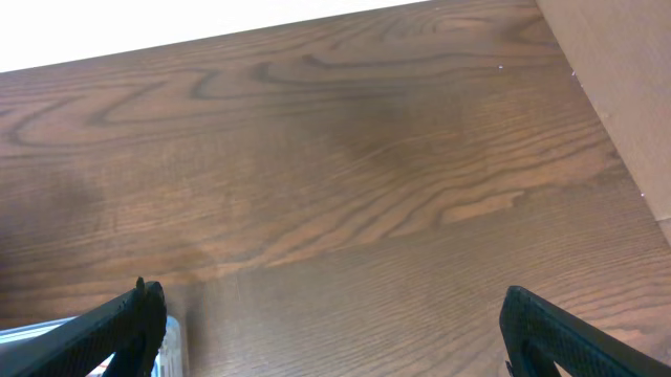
pixel [536, 147] rearward offset from pixel [591, 332] = 40.0 centimetres
camera range to pixel [631, 134] = 44.8 centimetres
distance between pixel [536, 147] and pixel [266, 283] = 40.2 centimetres
range pixel [591, 332] to pixel [34, 174] = 56.7 centimetres
depth at pixel [266, 283] = 39.8 centimetres
pixel [106, 217] distance to camera = 41.6 centimetres
